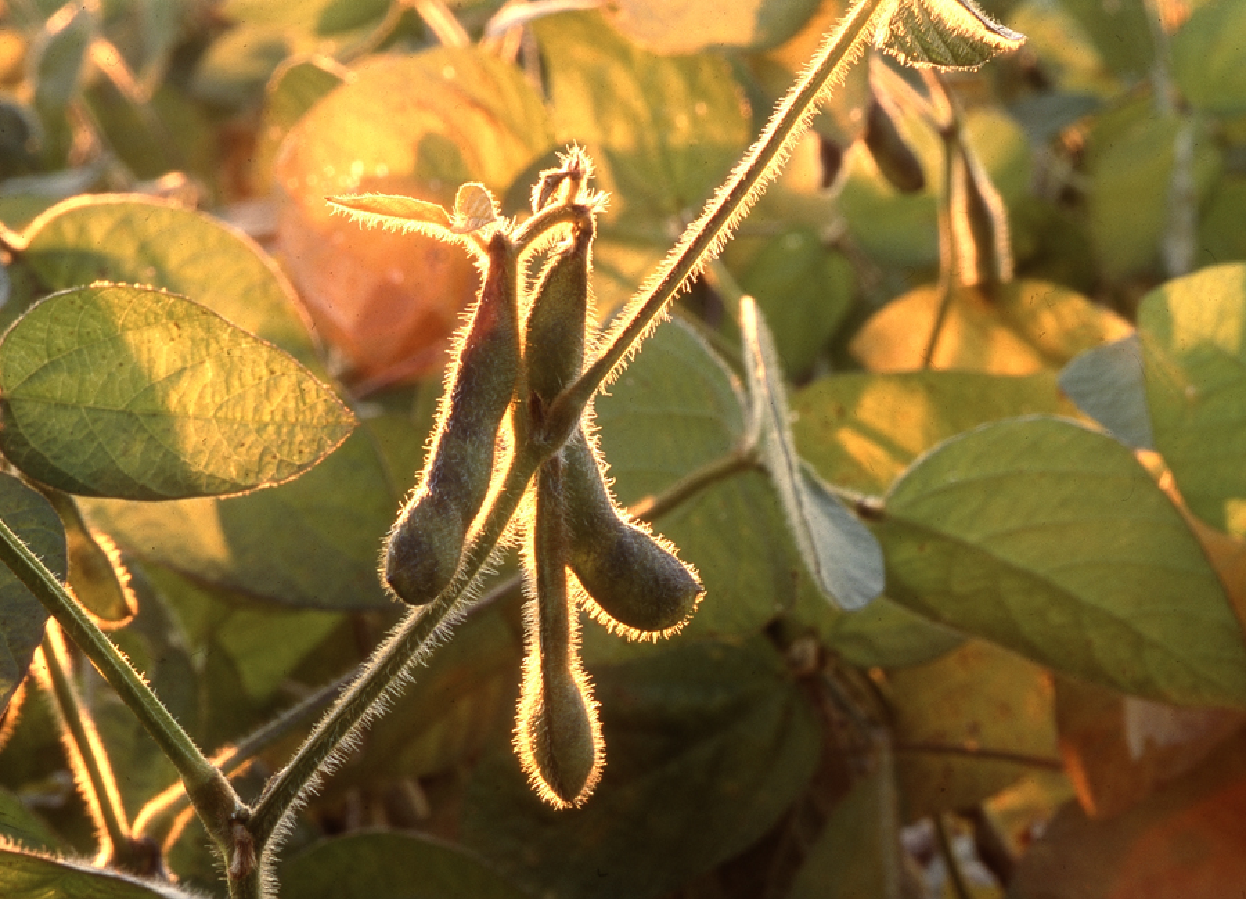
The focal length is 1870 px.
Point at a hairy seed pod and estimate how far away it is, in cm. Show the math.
Pixel: (460, 441)
Endpoints: (413, 604), (507, 238)
Span in the image = sqrt((507 - 413)**2 + (604 - 238)**2) = 378 px
Real span ~ 4.4 cm
Distance = focal length * real span / span in the image = 1870 * 4.4 / 378 = 21.8 cm
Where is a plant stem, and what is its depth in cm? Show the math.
Pixel: (388, 662)
Endpoints: (255, 842), (540, 455)
Span in the image = sqrt((540 - 255)**2 + (842 - 455)**2) = 481 px
Real span ~ 6.0 cm
Distance = focal length * real span / span in the image = 1870 * 6.0 / 481 = 23.3 cm
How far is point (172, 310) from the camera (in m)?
0.24
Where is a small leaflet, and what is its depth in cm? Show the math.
Pixel: (393, 212)
Endpoints: (326, 201), (449, 222)
Span in the image = sqrt((449 - 326)**2 + (222 - 201)**2) = 125 px
Real span ~ 1.5 cm
Distance = focal length * real span / span in the image = 1870 * 1.5 / 125 = 22.4 cm
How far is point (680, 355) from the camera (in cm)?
32.5
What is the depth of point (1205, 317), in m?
0.33
